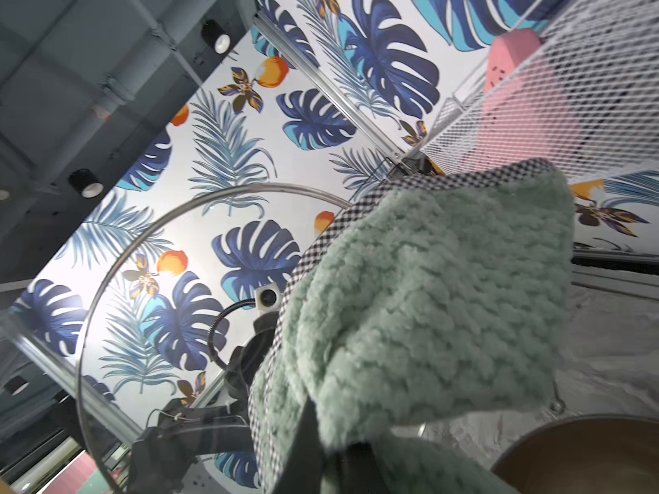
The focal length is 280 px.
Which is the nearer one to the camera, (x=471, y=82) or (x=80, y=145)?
(x=471, y=82)

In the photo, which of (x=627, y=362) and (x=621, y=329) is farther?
(x=621, y=329)

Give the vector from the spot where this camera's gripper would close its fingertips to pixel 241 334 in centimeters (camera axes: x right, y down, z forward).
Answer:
(-25.6, 18.8, 71.3)

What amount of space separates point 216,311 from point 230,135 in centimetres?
46.7

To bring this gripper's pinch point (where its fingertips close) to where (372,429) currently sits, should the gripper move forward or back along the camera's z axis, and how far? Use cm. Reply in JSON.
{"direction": "back", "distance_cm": 2.5}

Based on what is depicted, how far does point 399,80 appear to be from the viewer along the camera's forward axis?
522 mm

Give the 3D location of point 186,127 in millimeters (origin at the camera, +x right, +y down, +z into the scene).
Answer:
(-400, -312, 773)

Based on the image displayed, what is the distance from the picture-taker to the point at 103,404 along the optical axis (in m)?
0.768

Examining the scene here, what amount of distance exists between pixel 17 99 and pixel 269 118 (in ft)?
8.835

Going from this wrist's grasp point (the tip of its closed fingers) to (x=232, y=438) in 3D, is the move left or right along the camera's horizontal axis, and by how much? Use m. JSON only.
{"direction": "left", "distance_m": 0.153}

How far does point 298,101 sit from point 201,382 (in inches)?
31.46

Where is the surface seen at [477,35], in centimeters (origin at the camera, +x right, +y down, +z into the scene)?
(18.7, -24.8, 34.0)

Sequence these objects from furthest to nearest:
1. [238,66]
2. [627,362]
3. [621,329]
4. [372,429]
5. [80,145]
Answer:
1. [80,145]
2. [238,66]
3. [621,329]
4. [627,362]
5. [372,429]

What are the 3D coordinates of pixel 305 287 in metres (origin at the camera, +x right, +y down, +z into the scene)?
(-0.009, 0.014, 0.106)

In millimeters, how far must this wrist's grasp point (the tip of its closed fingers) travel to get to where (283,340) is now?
27

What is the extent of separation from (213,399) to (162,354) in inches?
7.32

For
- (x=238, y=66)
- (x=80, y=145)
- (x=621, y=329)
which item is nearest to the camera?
(x=621, y=329)

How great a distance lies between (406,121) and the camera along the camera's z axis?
62.1 cm

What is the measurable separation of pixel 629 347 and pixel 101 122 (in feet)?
9.241

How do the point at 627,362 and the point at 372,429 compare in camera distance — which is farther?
the point at 627,362

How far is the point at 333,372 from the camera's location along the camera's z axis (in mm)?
82

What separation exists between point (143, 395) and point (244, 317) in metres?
0.338

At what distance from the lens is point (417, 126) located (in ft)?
1.988

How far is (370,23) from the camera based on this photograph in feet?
1.516

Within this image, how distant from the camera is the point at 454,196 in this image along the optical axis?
0.337ft

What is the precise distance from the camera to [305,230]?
797 mm

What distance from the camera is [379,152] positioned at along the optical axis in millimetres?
792
